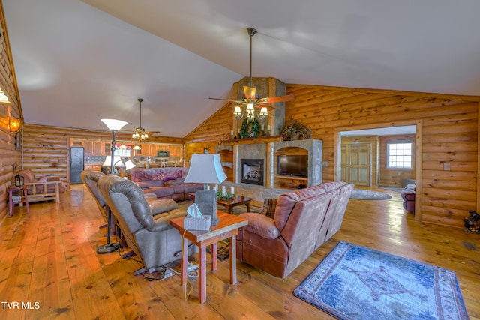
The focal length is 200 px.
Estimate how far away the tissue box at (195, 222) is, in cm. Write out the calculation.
Opposite edges: (183, 222), (211, 223)
Physical span ≈ 23.9 cm
Span in pixels = √((211 - 183)² + (223 - 222)²) = 28 px
Distance = focal length × physical span / span in pixels = 200 × 23.9 / 28 = 170.7 cm
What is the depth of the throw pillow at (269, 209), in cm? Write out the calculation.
Opposite edges: (273, 197), (270, 218)
Physical span ≈ 24.6 cm
Span in pixels = √((273 - 270)² + (218 - 197)²) = 21 px
Distance = focal length × physical span / span in pixels = 200 × 24.6 / 21 = 234.3 cm
